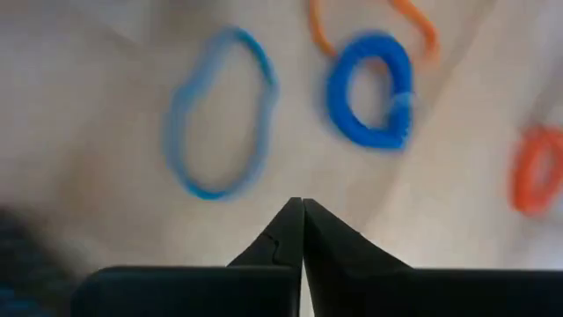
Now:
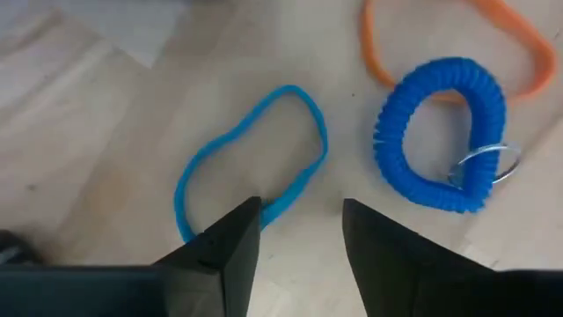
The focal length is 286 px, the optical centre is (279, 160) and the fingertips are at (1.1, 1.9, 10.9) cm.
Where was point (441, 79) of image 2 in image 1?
[370, 48]
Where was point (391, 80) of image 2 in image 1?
[335, 51]
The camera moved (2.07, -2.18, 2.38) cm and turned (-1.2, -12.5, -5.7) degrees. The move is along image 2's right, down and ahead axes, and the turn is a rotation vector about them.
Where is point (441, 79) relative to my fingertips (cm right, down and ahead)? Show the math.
Match in image 1: (370, 48)
Lens distortion: small
Corrected for the turn = (370, 48) rotated by (1.2, 12.5, 5.7) degrees = (459, 43)
Parallax in y = 43 - 79 = -36 px
Pixels from centre = 43 - 160 = -117 px
Depth = (focal length · move down - pixels from centre · move ahead) / parallax = (286 · (-2.18) - (-117) · 2.38) / (-36) = (-623.48 - (-278.46)) / (-36) = -345.02 / (-36) = 9.6 cm
Right of the camera = (x - centre x) · depth / focal length = (441 - 279) · 9.6 / 286 = 5.4 cm
Down from the camera = (y - centre y) · depth / focal length = (79 - 160) · 9.6 / 286 = -2.7 cm
Offset = (right, down, depth) - fingertips = (5.4, -2.7, 9.6) - (1.1, 1.9, 10.9) = (4.3, -4.6, -1.3) cm
Would closing now pinch that exact spot? no
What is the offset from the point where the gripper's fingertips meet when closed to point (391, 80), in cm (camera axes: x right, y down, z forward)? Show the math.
Match in image 1: (335, 51)
Lens distortion: small
Corrected for the turn = (335, 51) rotated by (1.2, 12.5, 5.7) degrees = (417, 45)
Parallax in y = 45 - 80 = -35 px
Pixels from centre = 45 - 160 = -115 px
Depth = (focal length · move down - pixels from centre · move ahead) / parallax = (286 · (-2.18) - (-115) · 2.38) / (-35) = (-623.48 - (-273.7)) / (-35) = -349.78 / (-35) = 10.0 cm
Right of the camera = (x - centre x) · depth / focal length = (391 - 279) · 10.0 / 286 = 3.9 cm
Down from the camera = (y - centre y) · depth / focal length = (80 - 160) · 10.0 / 286 = -2.8 cm
Offset = (right, down, depth) - fingertips = (3.9, -2.8, 10.0) - (1.1, 1.9, 10.9) = (2.8, -4.7, -0.9) cm
Would closing now pinch that exact spot? no
